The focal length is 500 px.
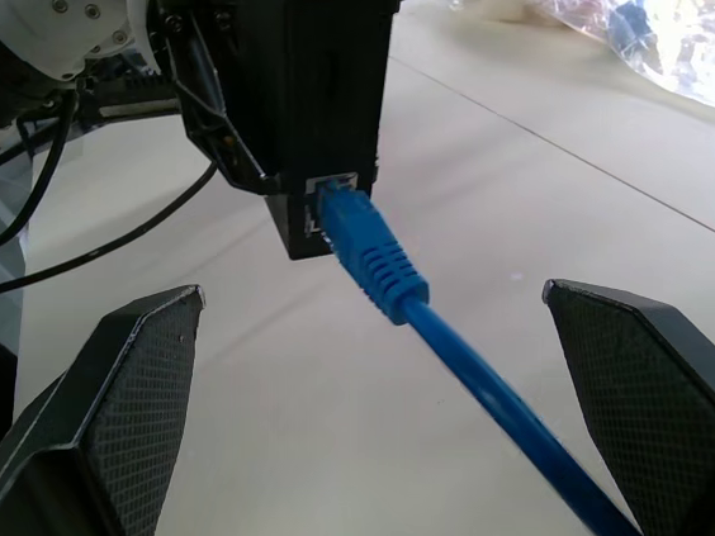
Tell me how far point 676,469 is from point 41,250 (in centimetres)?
43.8

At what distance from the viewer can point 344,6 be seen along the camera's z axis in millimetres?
90

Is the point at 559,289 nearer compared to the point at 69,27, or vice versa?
the point at 559,289

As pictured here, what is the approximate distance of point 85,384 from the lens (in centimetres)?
6.1

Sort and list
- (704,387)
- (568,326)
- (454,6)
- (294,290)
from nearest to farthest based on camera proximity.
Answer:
(704,387) → (568,326) → (294,290) → (454,6)

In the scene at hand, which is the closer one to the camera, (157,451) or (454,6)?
(157,451)

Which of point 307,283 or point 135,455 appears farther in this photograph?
point 307,283

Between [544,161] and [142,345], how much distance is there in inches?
12.59

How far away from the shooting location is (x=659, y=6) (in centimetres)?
36.1

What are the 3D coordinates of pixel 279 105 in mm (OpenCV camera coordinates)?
(-16, -33, 102)

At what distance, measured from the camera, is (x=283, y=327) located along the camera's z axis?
26.5cm

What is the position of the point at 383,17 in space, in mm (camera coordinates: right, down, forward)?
(5, -47, 94)

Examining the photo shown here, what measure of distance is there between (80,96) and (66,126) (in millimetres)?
93

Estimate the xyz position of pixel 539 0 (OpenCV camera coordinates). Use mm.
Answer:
(164, -242, 461)

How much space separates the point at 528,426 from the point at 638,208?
0.845 feet

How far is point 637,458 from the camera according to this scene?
2.90 inches

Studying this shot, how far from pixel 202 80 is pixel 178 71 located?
0.011 metres

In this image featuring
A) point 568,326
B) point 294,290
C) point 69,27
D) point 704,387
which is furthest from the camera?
point 294,290

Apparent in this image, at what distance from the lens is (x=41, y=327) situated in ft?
1.040

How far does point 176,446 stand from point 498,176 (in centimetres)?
29.7

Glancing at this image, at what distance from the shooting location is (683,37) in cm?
35.3

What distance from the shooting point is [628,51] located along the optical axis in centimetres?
39.1

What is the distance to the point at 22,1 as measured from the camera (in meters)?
0.171
